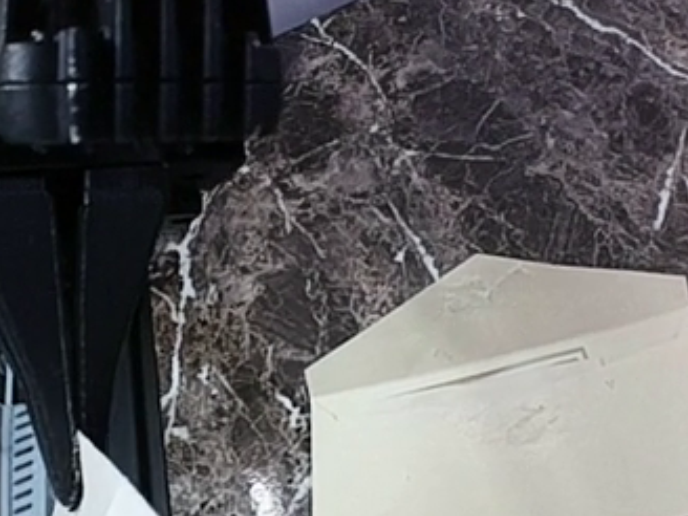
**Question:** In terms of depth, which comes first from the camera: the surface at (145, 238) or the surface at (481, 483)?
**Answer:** surface at (145, 238)

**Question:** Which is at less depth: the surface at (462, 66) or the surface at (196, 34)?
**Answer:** surface at (196, 34)

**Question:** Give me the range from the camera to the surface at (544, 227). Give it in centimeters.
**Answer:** 42.3

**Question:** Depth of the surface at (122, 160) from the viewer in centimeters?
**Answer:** 14.8

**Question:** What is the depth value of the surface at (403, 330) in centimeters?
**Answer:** 37.8

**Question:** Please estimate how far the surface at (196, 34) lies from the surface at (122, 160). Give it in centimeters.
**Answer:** 7.8

